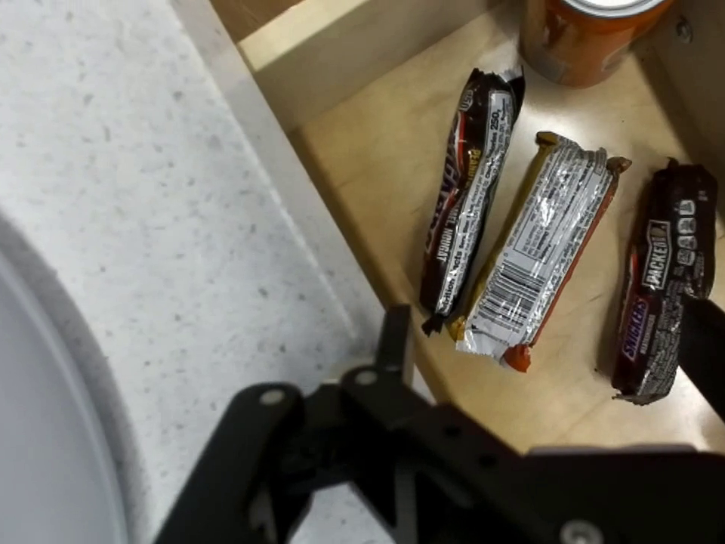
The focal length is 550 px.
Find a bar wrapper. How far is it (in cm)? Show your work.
Position in the image: (571, 180)
Edge pixels: (489, 356), (583, 149)
Apparent size = sqrt((583 - 489)^2 + (356 - 149)^2) = 227 px
True size ≈ 11.4 cm
Depth = focal length * true size / apparent size = 550 * 11.4 / 227 = 27.6 cm
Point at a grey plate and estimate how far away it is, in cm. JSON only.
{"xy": [37, 492], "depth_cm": 16.4}
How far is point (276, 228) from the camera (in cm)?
15.2
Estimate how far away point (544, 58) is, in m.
0.26
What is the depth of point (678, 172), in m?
0.27
